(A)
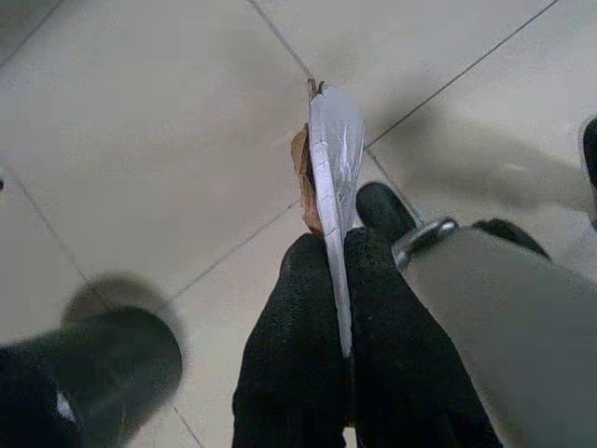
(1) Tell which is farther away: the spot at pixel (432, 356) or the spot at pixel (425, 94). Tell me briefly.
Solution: The spot at pixel (425, 94) is the farther one.
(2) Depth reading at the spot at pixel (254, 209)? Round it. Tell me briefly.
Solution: It's 65 cm away.
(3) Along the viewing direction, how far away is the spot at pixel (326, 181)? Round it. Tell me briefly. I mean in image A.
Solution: Its depth is about 8 cm.
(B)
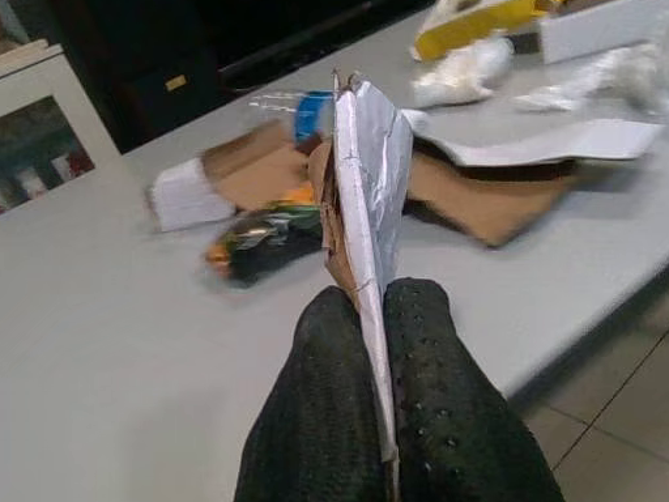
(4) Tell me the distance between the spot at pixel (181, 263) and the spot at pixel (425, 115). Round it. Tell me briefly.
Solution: It comes to 24 cm.
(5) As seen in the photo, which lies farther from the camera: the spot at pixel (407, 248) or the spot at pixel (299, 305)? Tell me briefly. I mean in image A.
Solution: The spot at pixel (407, 248), it's more distant.
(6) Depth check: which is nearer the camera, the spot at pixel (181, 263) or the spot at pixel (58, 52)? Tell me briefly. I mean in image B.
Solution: The nearer one is the spot at pixel (181, 263).
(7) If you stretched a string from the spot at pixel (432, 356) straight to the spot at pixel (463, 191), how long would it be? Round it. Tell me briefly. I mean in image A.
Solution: About 57 cm, straight-line.
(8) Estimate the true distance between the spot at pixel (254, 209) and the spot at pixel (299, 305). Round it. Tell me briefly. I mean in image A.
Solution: It comes to 59 cm.
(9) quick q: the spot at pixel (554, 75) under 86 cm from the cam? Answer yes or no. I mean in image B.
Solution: yes
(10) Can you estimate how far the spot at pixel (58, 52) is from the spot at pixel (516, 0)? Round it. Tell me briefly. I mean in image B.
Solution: Roughly 90 cm in a straight line.
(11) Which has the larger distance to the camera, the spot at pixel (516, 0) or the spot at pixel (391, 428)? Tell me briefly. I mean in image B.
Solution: The spot at pixel (516, 0), it's more distant.
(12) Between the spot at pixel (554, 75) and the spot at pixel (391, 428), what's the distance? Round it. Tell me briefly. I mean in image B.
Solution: About 44 cm apart.
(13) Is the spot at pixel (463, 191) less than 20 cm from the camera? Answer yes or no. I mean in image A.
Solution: no
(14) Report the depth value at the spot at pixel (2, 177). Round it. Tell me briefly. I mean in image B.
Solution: Approximately 105 cm.
